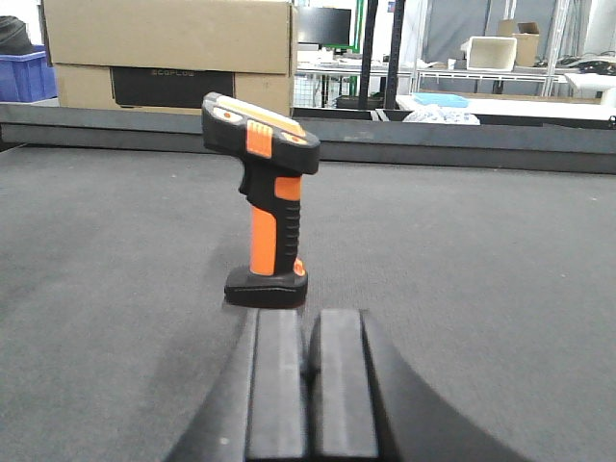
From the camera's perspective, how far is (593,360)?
1.253ft

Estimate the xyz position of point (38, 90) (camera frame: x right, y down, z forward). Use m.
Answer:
(-1.030, -0.473, 1.846)

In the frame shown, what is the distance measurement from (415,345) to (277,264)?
0.458 feet

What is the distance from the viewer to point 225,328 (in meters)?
0.404

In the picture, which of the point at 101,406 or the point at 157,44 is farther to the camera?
the point at 157,44

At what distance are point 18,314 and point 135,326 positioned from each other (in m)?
0.105

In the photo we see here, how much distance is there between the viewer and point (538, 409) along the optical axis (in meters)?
0.328

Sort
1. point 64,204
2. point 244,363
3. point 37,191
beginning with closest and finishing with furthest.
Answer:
point 244,363 → point 64,204 → point 37,191

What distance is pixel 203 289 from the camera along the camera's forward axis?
467 millimetres

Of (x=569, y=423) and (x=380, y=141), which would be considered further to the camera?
(x=380, y=141)

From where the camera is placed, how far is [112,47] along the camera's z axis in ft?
3.197

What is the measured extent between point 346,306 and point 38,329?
0.262m

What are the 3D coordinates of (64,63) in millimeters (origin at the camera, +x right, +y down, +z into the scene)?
(-496, -310, 987)

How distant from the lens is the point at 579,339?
0.410 m

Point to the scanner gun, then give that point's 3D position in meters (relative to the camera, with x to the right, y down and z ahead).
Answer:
(269,221), at (-0.033, 0.007, 0.427)

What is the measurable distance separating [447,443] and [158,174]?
0.836 m

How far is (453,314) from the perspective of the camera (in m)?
0.440

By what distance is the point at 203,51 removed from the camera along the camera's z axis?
3.194 ft
